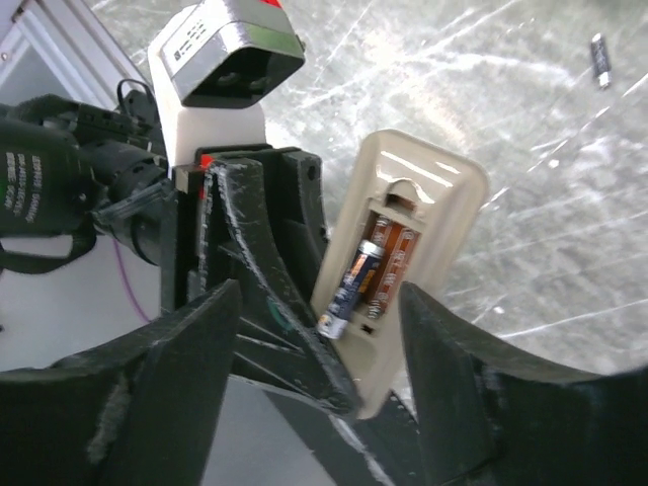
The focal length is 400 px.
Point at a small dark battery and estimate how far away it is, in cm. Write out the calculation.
Location: (599, 50)
Edge pixels: (597, 33), (605, 88)
Span in pixels = √((605 − 597)² + (88 − 33)²) = 56 px
True span ≈ 4.7 cm
Distance from the camera = focal length × true span / span in pixels = 400 × 4.7 / 56 = 33.6 cm
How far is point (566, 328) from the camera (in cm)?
36.1
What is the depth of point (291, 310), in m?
0.17
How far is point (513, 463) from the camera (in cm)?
6.0
